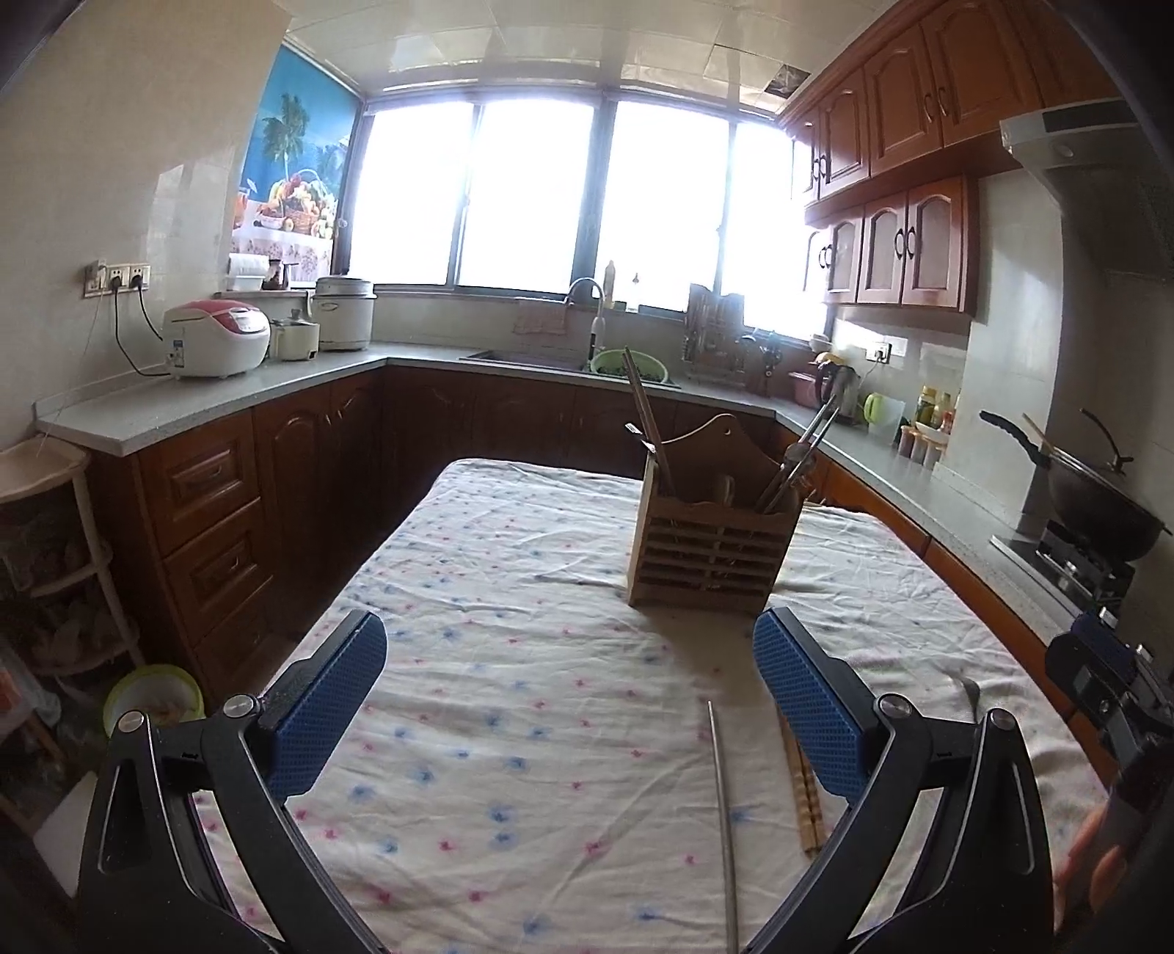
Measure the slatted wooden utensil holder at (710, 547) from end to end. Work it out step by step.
Real span ~ 19.0 cm
Endpoints: (703, 608), (734, 416)
Span in pixels = sqrt((734 - 703)**2 + (608 - 416)**2) = 194 px
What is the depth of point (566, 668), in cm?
33.3
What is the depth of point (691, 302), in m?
1.791
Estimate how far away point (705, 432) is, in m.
0.427
